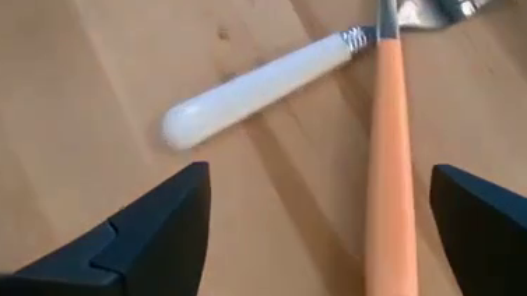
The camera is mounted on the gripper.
Prompt: To drag the white-handled fork at (252, 91) away from the orange-handled fork at (389, 173), should I pull it leftward in the picture?
Response: yes

Prompt: To pan the camera from the orange-handled fork at (389, 173) toward the white-handled fork at (252, 91), which way should it turn, left or right?
Response: left

